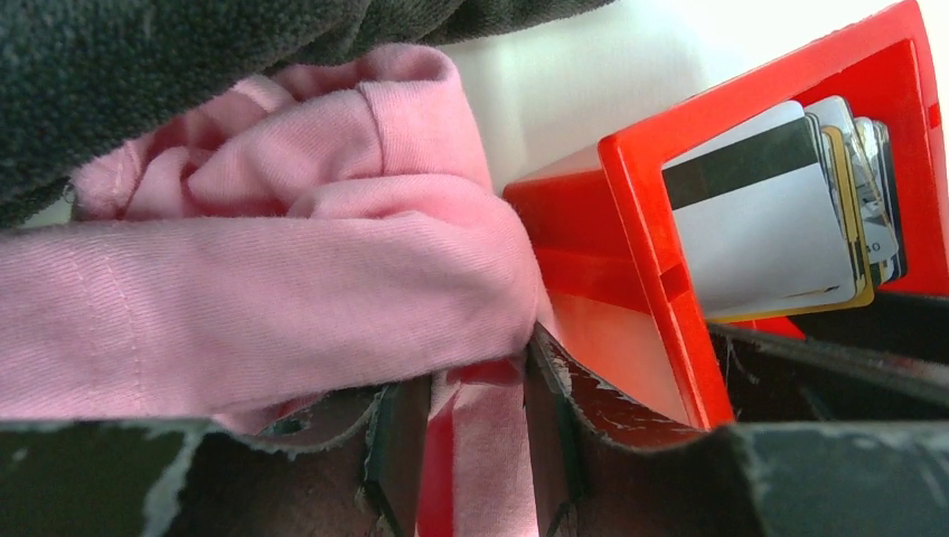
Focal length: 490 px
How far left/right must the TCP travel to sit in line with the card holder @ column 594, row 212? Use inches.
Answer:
right by 1.2
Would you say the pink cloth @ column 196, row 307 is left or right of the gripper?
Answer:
left
